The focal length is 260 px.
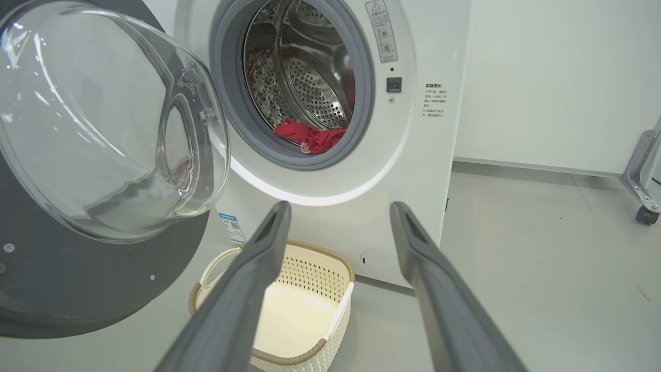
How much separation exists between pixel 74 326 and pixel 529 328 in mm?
737

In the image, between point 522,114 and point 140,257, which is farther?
point 522,114

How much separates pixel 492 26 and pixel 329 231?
30.24 inches

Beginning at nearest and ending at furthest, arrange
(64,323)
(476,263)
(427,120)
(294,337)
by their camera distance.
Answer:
(64,323)
(427,120)
(294,337)
(476,263)

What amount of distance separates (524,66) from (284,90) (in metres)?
0.74

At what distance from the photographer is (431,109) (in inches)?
14.19

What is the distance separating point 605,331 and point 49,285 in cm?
88.4

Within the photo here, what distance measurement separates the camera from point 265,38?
0.71 m

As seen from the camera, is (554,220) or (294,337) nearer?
(294,337)

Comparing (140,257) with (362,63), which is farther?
(362,63)

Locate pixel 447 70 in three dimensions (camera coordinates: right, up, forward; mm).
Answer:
(153, 174, 327)

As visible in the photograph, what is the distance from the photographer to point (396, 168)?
1.409ft

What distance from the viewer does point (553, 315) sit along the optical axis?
529 millimetres

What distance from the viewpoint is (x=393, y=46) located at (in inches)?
13.76

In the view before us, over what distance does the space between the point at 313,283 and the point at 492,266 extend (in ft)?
1.53

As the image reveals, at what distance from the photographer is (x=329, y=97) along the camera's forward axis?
0.81m

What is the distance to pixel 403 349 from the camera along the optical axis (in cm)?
50.6

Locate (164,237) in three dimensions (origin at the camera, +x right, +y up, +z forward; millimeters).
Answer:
(-238, -48, 362)

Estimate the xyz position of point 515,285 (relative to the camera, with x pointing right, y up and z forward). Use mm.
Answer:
(446, -197, 600)

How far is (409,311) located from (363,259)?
0.15 meters

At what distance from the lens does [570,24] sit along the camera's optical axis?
0.65 metres

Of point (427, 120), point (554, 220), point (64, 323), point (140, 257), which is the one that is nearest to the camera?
point (64, 323)

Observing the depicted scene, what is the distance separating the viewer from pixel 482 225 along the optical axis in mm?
787
